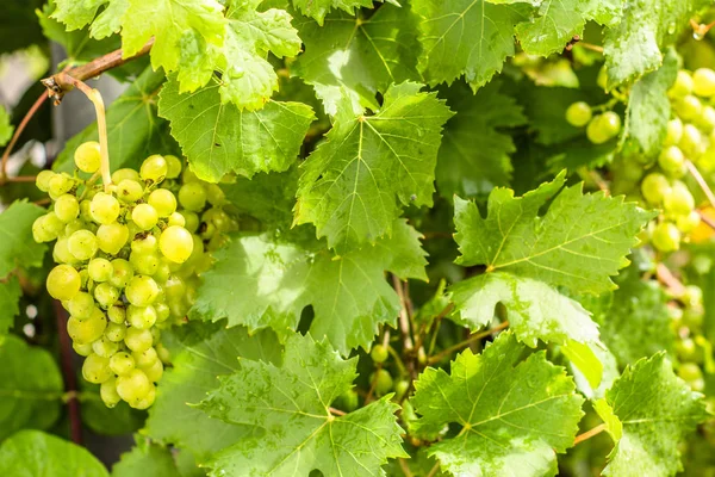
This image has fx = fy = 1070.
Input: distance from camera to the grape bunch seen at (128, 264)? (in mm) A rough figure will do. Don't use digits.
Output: Six hundred forty-three millimetres.
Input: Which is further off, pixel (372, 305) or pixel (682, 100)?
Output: Pixel (682, 100).
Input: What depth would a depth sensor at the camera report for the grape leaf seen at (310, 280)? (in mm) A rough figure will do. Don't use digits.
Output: Six hundred ninety-nine millimetres.
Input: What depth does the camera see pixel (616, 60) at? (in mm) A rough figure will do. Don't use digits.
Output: Six hundred sixty-two millimetres.
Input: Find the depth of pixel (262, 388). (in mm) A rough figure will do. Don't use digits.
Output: Six hundred sixty-six millimetres.
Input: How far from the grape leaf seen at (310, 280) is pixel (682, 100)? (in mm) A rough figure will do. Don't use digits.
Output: Three hundred seventeen millimetres.
